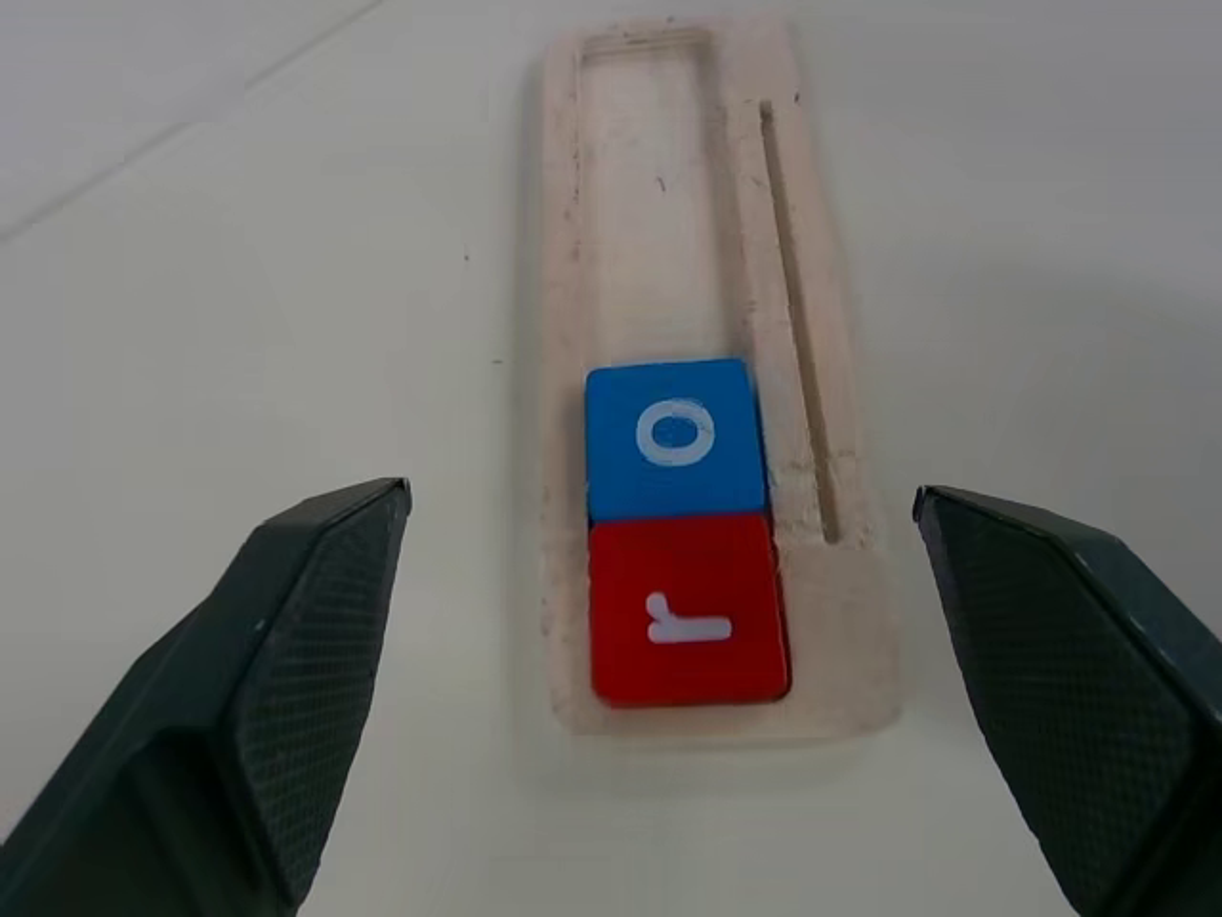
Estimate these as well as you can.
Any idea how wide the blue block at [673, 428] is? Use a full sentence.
Width-wise, the blue block at [673, 428] comes in at 34mm.
